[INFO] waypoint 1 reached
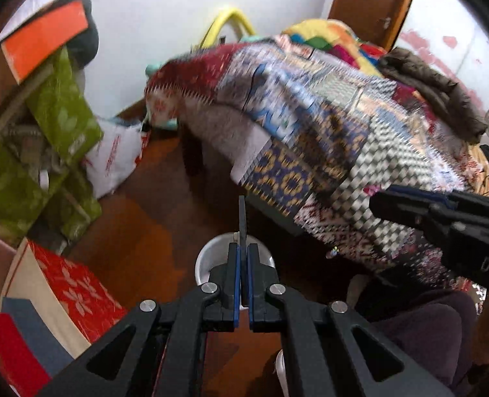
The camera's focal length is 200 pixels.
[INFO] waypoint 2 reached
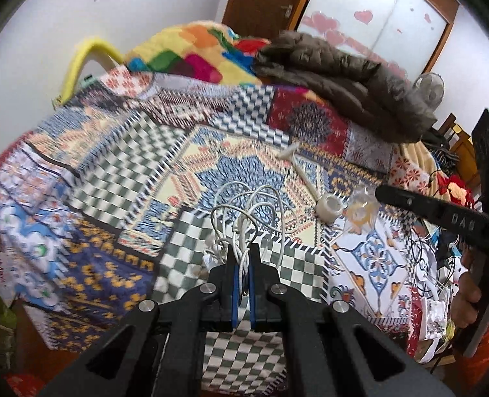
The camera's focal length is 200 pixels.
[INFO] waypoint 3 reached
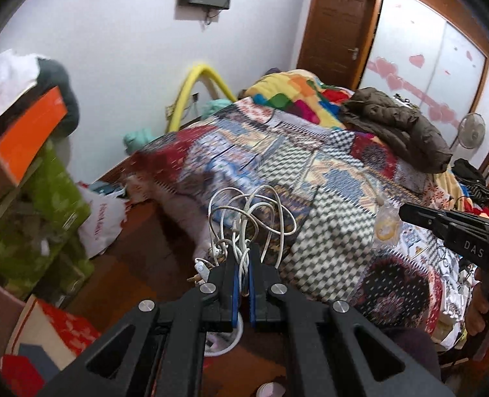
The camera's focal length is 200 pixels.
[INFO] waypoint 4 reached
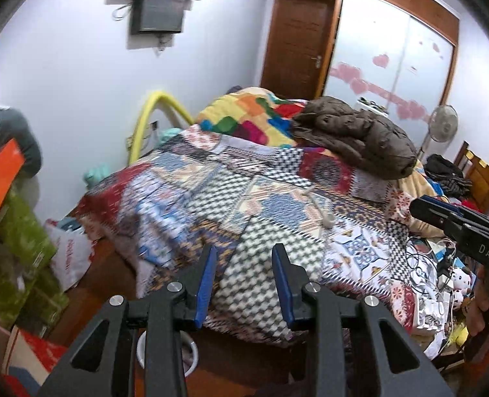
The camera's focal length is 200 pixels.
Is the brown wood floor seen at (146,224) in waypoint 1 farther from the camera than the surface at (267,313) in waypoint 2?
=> Yes.
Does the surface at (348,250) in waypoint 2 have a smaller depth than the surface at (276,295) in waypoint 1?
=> No.
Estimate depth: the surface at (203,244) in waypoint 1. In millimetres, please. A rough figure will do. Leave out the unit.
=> 652
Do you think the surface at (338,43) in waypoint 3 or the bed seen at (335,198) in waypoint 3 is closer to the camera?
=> bed seen at (335,198) in waypoint 3
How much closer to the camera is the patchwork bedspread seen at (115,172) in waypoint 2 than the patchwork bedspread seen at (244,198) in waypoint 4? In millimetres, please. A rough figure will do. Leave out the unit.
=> 298
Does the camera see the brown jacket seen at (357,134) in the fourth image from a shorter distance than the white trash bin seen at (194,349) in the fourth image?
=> No.
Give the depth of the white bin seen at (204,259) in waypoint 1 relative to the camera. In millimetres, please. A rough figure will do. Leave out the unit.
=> 460
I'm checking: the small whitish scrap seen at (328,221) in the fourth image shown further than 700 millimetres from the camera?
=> No.
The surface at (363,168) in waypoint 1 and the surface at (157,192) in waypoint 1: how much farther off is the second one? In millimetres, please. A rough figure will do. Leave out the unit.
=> 417
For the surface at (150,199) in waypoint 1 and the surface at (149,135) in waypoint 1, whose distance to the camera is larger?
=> surface at (149,135) in waypoint 1
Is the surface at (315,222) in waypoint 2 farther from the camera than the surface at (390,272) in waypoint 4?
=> No.
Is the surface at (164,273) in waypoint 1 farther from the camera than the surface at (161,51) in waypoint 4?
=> No.
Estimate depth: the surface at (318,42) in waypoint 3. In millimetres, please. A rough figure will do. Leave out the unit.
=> 2041
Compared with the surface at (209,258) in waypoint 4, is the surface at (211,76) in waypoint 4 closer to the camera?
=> No.
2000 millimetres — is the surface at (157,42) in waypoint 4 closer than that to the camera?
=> Yes.
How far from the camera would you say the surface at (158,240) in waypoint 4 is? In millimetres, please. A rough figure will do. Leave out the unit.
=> 398
